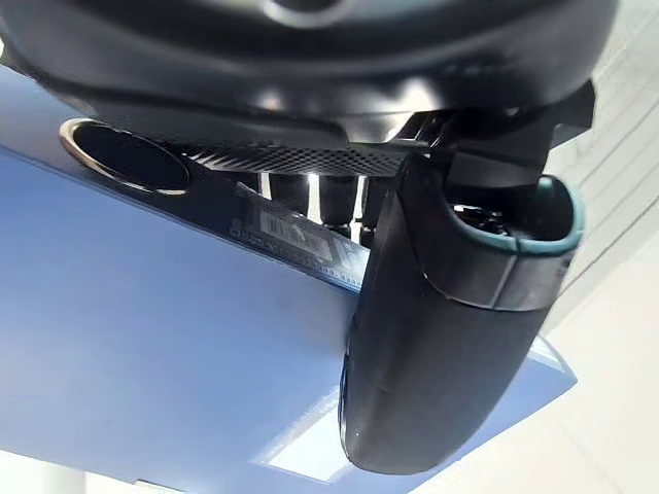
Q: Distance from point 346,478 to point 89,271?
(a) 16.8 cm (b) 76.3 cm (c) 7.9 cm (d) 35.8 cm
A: a
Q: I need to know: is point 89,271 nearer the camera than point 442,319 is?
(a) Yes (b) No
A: b
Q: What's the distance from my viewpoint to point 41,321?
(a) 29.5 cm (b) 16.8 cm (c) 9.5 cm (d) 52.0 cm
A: c
